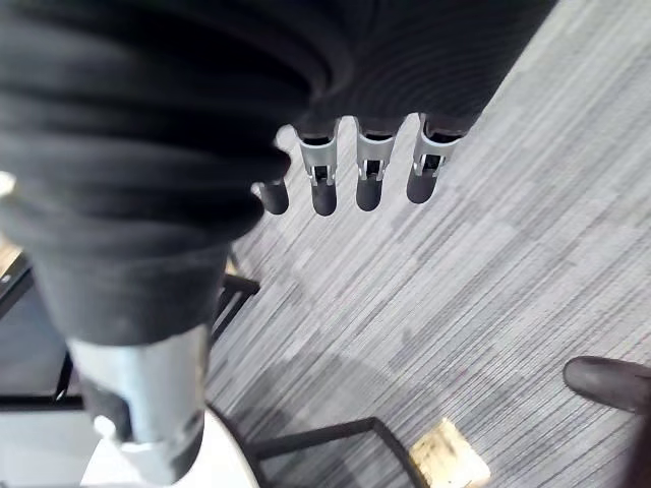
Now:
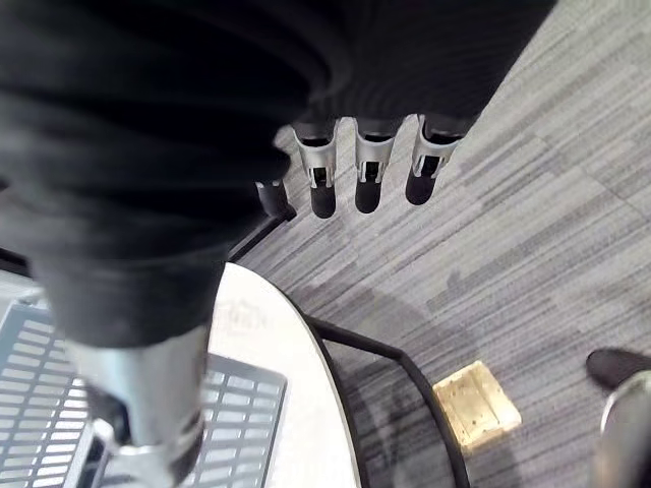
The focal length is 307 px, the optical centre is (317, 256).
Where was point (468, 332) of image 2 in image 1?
[429, 390]
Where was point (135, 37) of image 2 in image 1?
on the gripper
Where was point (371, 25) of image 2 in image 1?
on the gripper
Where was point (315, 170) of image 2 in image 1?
on the gripper
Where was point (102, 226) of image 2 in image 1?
on the gripper
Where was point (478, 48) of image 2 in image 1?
on the gripper
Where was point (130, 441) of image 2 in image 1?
on the gripper
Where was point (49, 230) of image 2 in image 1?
on the gripper
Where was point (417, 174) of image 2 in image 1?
on the gripper
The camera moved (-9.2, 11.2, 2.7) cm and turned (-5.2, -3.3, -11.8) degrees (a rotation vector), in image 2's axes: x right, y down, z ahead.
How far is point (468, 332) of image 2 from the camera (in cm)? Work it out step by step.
Same point in image 1: (429, 390)
Lens distortion: small
With the camera's turn undone = (429, 390) rotated by (5.2, 3.3, 11.8) degrees = (418, 382)
Shift in x = 418 − 468 = -50 px
Pixels from centre = 418 − 317 = 101 px
Depth = (focal length × move right − pixels from centre × move ahead) ÷ shift = (307 × (-9.2) − 101 × 2.7) ÷ (-50) = (-2824.4 − 272.7) ÷ (-50) = -3097.1 ÷ (-50) = 61.9 cm
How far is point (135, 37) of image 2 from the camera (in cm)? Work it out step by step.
Same point in image 1: it moves with the camera, so can't triangulate
Depth ≈ 4.2 cm
